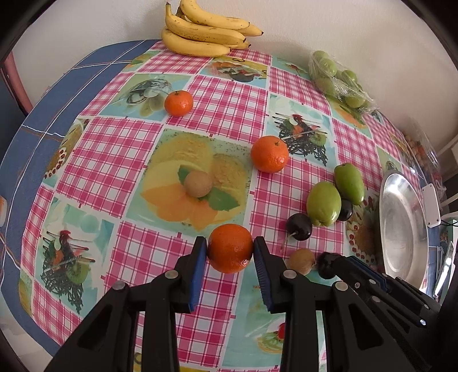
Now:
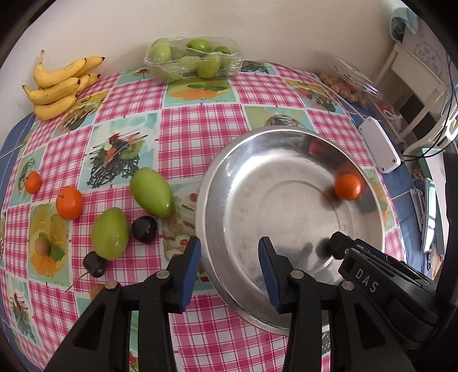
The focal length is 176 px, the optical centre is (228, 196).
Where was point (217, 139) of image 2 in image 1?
[367, 163]
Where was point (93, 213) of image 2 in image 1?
[288, 176]
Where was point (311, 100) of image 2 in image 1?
[402, 157]
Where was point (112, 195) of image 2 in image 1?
[308, 169]
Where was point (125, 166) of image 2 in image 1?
[315, 150]
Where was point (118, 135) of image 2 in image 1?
[301, 117]
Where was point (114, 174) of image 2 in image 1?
[306, 150]
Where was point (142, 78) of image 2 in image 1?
[298, 75]
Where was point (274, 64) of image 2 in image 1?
[382, 115]
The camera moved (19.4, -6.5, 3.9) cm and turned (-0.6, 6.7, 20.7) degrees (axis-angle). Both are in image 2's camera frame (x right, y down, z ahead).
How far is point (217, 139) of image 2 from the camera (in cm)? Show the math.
Same point in image 1: (367, 163)
Lens distortion: too large to triangulate
Depth ≈ 21.9 cm
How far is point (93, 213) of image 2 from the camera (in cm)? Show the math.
Same point in image 1: (288, 176)
Lens distortion: too large to triangulate
Depth ≈ 16.3 cm
